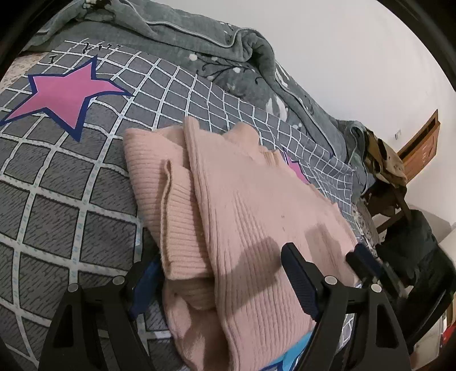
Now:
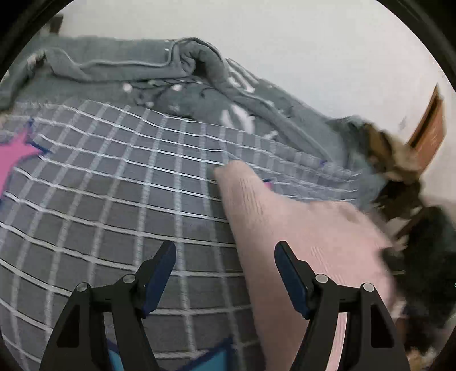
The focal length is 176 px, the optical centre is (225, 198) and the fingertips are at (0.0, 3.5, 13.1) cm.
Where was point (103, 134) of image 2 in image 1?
[180, 93]
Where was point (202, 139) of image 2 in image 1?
[252, 119]
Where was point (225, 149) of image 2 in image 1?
[270, 131]
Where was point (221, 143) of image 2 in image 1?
[267, 126]
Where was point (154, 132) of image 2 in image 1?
[219, 104]
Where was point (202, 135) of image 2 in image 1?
[252, 117]
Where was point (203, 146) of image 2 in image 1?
[255, 125]
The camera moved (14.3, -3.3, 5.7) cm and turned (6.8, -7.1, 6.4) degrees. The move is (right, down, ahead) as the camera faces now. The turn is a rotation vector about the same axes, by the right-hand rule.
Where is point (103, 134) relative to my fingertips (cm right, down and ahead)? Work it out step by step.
Same point in image 1: (180, 93)
Lens distortion: too large to triangulate
Depth by eye ≈ 22.6 cm
Right of the camera ≈ -20.3 cm
Down from the camera ≈ -10.6 cm
Offset = (right, down, depth) - fingertips = (-20.3, -10.6, 22.6) - (0.0, 3.5, 13.1) = (-20.3, -14.1, 9.5) cm
If I closed now, would that point be between the fingertips? no
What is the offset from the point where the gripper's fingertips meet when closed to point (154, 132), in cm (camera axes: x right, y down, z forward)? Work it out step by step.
Same point in image 1: (219, 104)
Lens distortion: too large to triangulate
Depth by eye ≈ 29.3 cm
Right of the camera ≈ -13.3 cm
Down from the camera ≈ -12.2 cm
Offset = (right, down, depth) - fingertips = (-13.3, -12.2, 29.3) - (0.0, 3.5, 13.1) = (-13.3, -15.7, 16.2) cm
If I closed now, would that point be between the fingertips? no
